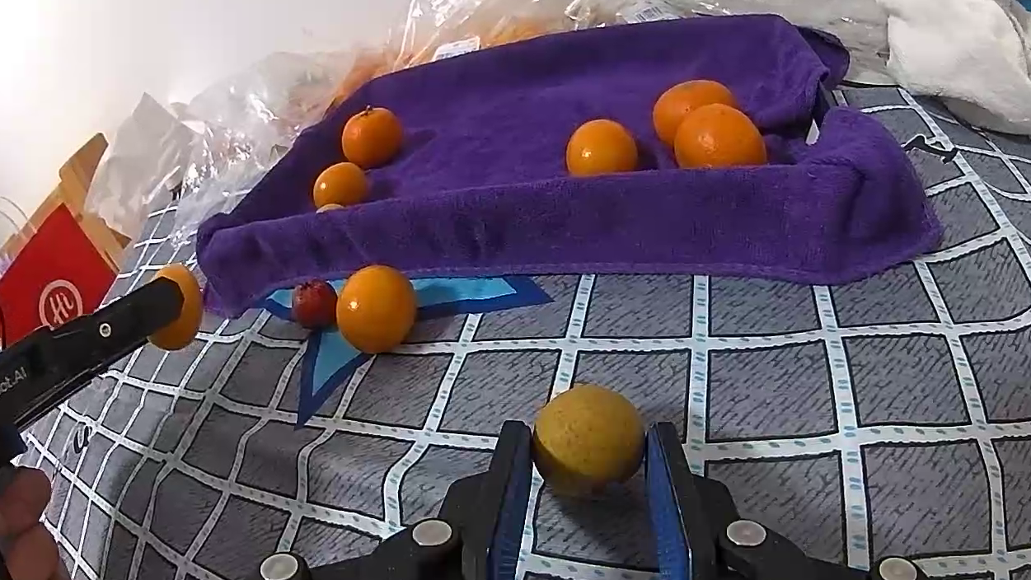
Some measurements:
### If the small red fruit at pixel x=314, y=302 were slid sideways to the farther side edge of the photo, which edge would it reach, left or right?
Options: left | right
right

### Coming at the yellow fruit at pixel x=588, y=441 from the same side as the small red fruit at pixel x=314, y=302: is that the left or right in the camera image?
Options: left | right
left

